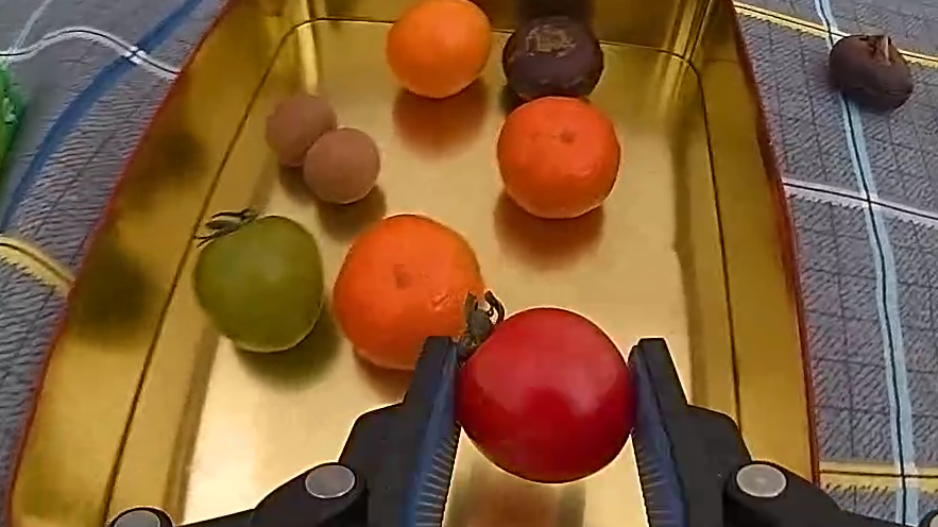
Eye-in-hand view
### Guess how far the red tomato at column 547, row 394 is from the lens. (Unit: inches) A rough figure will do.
4

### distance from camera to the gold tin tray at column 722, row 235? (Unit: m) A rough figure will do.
0.21

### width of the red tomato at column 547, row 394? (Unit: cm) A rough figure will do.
3

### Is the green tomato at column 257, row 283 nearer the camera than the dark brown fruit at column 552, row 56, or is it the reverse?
green tomato

